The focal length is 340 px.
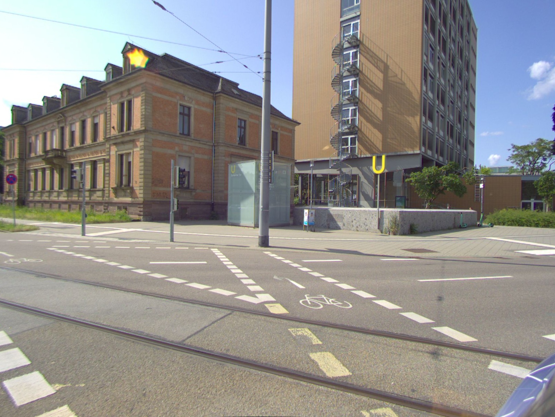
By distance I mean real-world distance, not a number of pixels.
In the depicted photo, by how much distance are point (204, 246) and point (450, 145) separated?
5155 cm

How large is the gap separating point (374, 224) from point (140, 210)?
1665 centimetres

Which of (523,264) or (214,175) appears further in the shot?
(214,175)

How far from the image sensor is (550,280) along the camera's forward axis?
8330 mm

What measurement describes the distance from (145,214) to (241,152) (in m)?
11.1

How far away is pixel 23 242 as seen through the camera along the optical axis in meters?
12.1

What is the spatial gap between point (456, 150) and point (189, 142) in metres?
46.3

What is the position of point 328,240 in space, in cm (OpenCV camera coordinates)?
(228, 140, 1570)

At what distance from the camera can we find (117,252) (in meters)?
10.4

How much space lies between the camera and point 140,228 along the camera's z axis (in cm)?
1878

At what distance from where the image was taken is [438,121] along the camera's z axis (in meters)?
46.1

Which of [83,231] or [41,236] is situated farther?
[83,231]

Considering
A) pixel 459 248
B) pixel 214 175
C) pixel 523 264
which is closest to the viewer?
pixel 523 264

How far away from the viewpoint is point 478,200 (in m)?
40.8

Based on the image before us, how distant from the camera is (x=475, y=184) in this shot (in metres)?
41.0

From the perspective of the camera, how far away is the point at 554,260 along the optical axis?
1244 cm

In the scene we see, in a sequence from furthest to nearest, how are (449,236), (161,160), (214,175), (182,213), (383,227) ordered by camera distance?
(214,175) > (182,213) > (161,160) > (383,227) > (449,236)

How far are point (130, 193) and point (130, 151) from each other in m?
3.26

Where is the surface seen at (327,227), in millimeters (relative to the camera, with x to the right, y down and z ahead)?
(3270, 1176, 22909)

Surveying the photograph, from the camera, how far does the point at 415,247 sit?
14673 millimetres

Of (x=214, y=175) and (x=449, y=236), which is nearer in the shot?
(x=449, y=236)

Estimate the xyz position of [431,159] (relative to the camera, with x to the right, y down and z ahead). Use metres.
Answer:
(20.20, -6.18, 46.30)

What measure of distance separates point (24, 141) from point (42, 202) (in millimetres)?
9853
